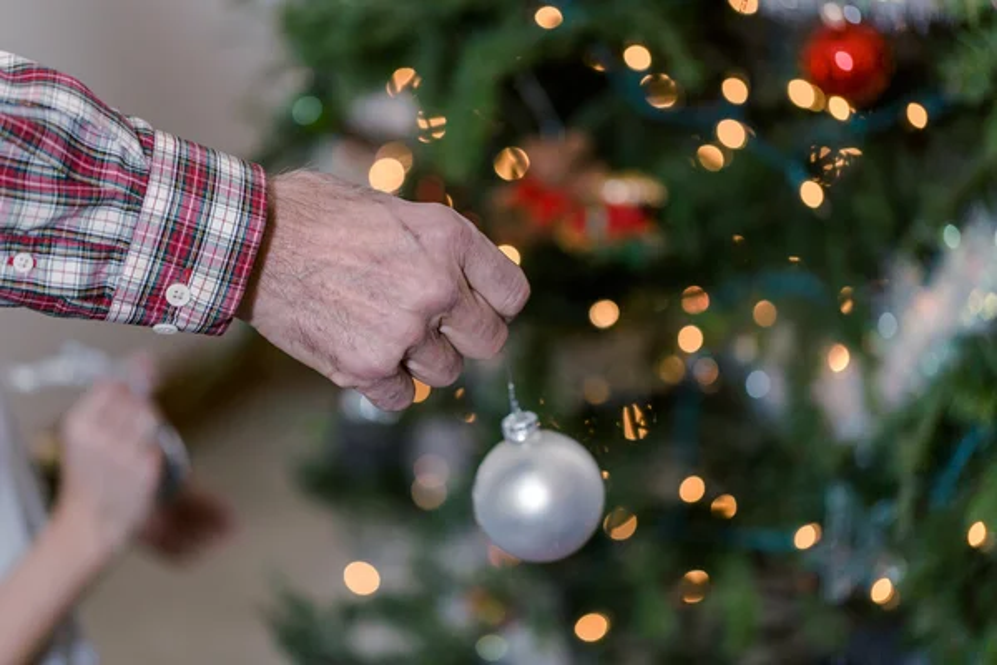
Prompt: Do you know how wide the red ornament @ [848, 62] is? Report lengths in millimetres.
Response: About 57 mm

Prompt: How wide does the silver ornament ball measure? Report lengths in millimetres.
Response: About 68 mm

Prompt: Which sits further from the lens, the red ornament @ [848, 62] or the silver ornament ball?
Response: The red ornament

